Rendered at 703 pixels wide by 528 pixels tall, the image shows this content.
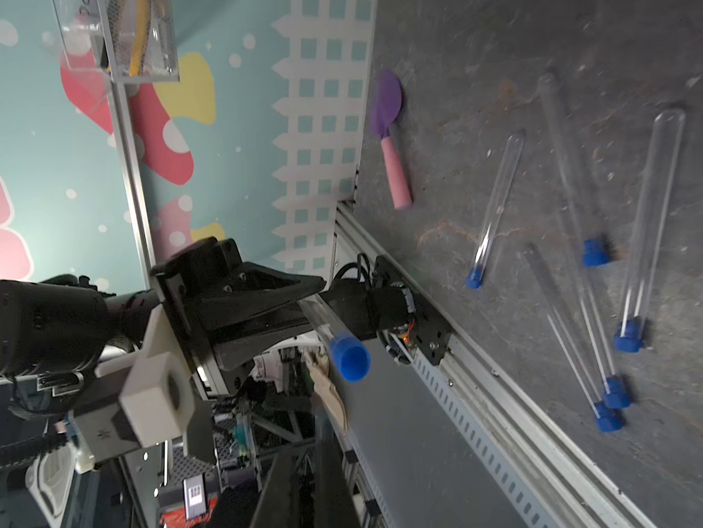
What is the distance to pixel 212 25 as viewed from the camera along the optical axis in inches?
22.49

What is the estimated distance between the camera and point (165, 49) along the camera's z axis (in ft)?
1.469

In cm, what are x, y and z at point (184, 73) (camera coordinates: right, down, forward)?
(-28.7, -30.2, 58.3)

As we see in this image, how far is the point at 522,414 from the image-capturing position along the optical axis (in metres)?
0.413

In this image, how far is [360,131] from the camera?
0.765 meters

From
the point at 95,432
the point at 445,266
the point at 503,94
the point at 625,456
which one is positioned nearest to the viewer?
the point at 95,432

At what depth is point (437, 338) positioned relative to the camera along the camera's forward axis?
20.49 inches

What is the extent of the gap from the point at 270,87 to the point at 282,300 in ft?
1.787

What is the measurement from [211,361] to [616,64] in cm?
35.9

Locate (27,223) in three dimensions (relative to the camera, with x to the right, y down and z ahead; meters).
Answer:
(-0.585, -0.068, 0.573)

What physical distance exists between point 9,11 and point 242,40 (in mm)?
334

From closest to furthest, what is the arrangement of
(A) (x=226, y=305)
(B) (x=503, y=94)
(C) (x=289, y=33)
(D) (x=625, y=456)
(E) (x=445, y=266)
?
(A) (x=226, y=305), (D) (x=625, y=456), (B) (x=503, y=94), (E) (x=445, y=266), (C) (x=289, y=33)

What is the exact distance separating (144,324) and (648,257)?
37.1cm

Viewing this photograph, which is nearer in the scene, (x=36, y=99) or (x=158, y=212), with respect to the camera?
(x=36, y=99)

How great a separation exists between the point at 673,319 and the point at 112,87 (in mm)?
716

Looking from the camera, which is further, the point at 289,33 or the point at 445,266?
the point at 289,33

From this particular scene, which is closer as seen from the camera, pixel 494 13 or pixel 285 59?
pixel 494 13

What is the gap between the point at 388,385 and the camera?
68.4 centimetres

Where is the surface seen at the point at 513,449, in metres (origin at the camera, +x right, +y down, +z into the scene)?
(0.178, 0.194, 0.427)

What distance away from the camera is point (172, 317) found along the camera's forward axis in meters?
0.224

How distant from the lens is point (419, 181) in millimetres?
536

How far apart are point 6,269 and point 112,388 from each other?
27.08 inches

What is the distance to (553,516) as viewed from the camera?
389 mm
